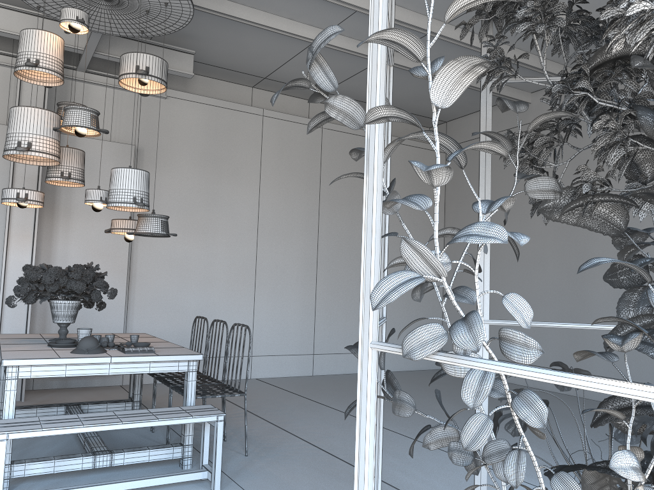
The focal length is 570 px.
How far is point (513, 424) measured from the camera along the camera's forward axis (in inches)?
81.4

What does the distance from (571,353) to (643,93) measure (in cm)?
627

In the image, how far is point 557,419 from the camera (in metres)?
6.00

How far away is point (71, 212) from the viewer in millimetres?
6697

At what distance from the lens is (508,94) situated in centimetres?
820

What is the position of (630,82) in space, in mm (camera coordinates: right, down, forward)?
(1118, -599, 2086)

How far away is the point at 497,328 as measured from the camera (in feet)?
28.5

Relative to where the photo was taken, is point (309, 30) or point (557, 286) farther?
point (557, 286)

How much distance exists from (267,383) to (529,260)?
4.15 meters

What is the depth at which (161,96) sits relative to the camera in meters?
7.41

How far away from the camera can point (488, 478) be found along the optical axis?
13.1 ft

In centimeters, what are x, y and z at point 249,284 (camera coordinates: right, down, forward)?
(-109, 55, 798)

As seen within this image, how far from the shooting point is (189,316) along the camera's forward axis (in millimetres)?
7523

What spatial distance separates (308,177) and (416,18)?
121 inches

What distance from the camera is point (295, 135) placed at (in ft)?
27.8

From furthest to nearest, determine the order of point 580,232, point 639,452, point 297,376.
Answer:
point 297,376 → point 580,232 → point 639,452

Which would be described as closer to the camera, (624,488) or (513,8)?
(624,488)

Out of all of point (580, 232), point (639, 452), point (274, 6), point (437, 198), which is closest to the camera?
point (437, 198)

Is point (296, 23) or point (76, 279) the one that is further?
point (296, 23)

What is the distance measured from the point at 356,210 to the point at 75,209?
413 centimetres

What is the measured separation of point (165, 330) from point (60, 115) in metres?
3.39

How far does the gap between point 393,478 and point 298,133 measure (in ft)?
18.8

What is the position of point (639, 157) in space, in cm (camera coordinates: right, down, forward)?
(114, -32, 207)
